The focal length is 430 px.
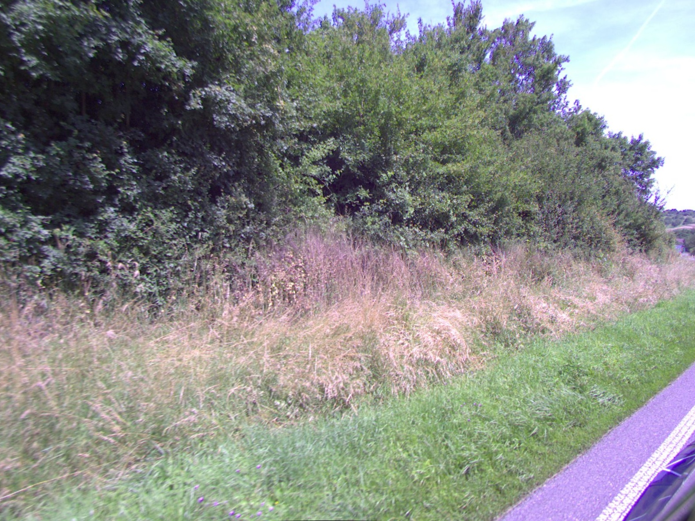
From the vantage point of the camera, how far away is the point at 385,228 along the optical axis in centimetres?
971

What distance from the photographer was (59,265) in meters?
5.39

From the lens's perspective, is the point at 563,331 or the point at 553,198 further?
the point at 553,198

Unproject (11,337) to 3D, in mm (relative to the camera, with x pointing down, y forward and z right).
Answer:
(844, 4729, -3795)

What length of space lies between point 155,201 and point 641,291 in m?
14.9

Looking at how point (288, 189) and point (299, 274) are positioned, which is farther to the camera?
point (288, 189)

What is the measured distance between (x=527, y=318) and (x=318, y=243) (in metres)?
4.04

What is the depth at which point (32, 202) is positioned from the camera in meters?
5.62

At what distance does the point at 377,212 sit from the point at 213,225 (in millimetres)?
4027

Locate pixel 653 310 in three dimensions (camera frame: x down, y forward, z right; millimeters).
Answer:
(1233, 11359, 7803)

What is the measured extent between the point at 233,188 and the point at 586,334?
679cm

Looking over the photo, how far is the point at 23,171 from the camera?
17.3ft

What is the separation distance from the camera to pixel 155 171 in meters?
6.36

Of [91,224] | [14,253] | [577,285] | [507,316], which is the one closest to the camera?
[14,253]

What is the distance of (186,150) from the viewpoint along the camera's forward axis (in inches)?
251

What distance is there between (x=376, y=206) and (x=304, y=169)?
5.51 ft

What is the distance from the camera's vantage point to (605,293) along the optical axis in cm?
1226

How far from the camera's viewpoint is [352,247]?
8523 millimetres

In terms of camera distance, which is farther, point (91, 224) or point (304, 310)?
point (304, 310)

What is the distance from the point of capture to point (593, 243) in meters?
18.3

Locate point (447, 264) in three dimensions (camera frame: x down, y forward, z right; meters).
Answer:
(0.09, 11.21, 2.56)

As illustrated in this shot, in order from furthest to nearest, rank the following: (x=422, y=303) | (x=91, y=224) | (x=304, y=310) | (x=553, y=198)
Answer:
(x=553, y=198), (x=422, y=303), (x=304, y=310), (x=91, y=224)

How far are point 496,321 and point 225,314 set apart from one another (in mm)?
4462
